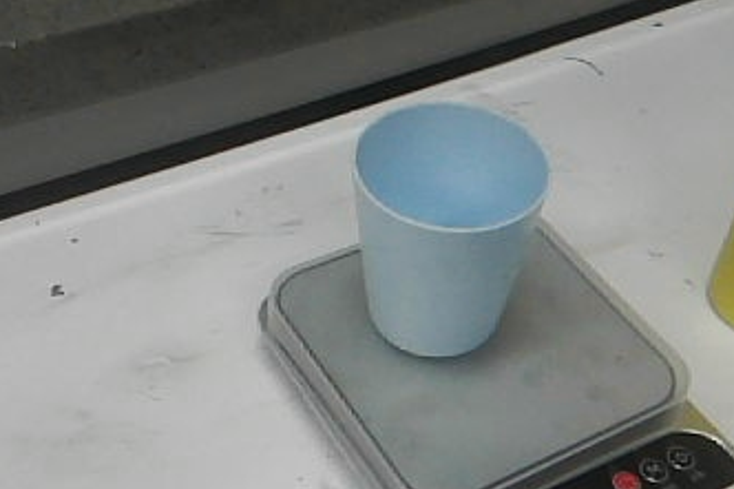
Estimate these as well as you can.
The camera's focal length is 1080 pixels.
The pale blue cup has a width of 64 millimetres.
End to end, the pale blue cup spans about 99 millimetres.
